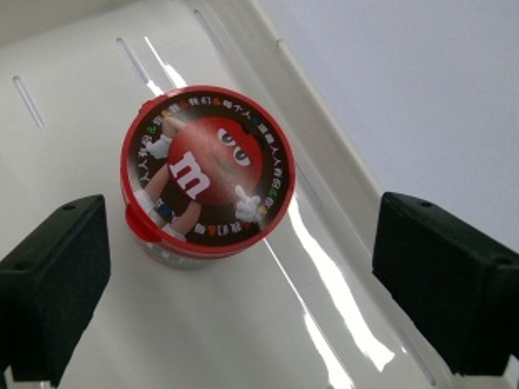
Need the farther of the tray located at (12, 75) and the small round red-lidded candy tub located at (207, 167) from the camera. The tray.
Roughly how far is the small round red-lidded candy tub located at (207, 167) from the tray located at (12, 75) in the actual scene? About 14.5 centimetres.
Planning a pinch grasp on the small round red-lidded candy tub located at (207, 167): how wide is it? About 6.4 centimetres.
